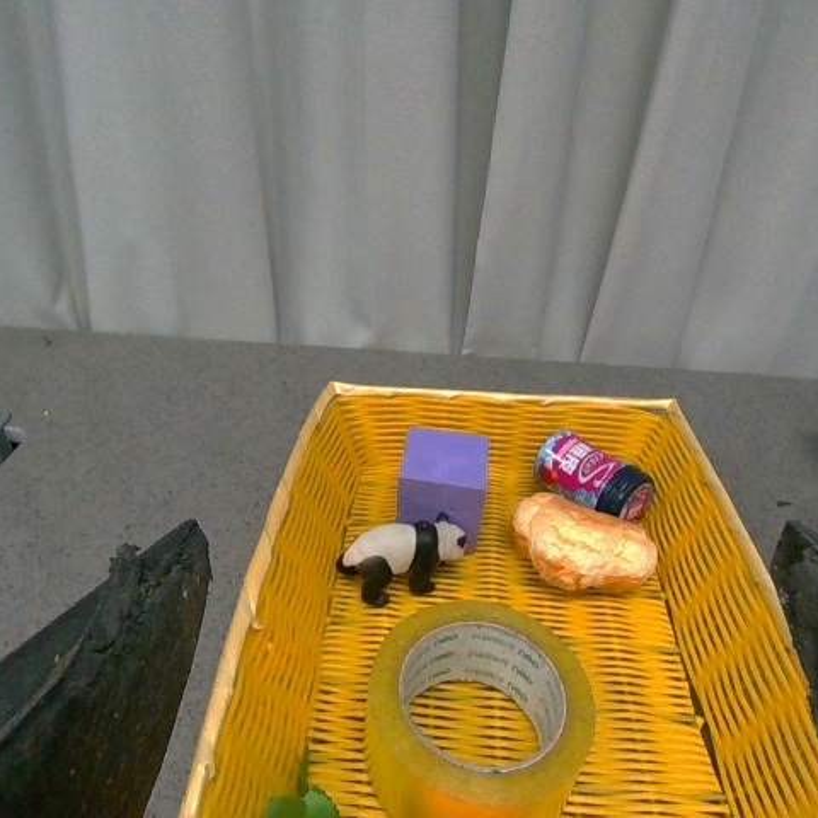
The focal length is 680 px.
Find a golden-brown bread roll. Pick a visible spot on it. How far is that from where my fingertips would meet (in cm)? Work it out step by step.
Where the fingertips would meet: pixel (491, 542), depth ~ 10.2 cm
Golden-brown bread roll: pixel (580, 546), depth ~ 42.5 cm
Ahead = object depth - fingertip depth = 42.5 - 10.2 = 32.3 cm
Right of the fingertips ~ 8.8 cm
Down from the fingertips ~ 6.1 cm
Total distance = sqrt(ahead**2 + right**2 + down**2) = sqrt(32.3**2 + 8.8**2 + 6.1**2) = 34.0 cm
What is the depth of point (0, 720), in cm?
6.2
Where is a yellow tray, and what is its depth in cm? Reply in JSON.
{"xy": [704, 720], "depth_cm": 38.3}
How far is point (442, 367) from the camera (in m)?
0.711
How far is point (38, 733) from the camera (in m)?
0.062
